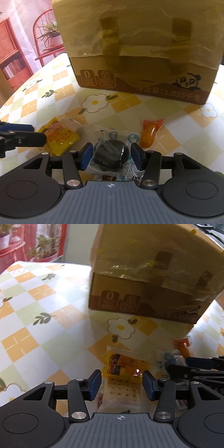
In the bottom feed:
The distance between the lens and the crinkled yellow foil packet at pixel [126, 366] is 17 centimeters.
The estimated distance from the crinkled yellow foil packet at pixel [126, 366] to the spot at [140, 286] is 15 centimeters.
The spot at [153, 314] is farther from the camera than the spot at [140, 286] by 6 centimeters.
In camera coordinates, the spot at [111, 418] has a depth of 6 centimeters.
The segment joining the spot at [135, 238] and the spot at [21, 286] has a length of 29 centimeters.
The nearer to the camera, of the spot at [157, 304] and the spot at [102, 259], is the spot at [102, 259].
The distance from the camera to the spot at [21, 286] is 30 centimeters.
The 3D distance between the spot at [102, 259] and the spot at [153, 314] comes to 16 centimeters.
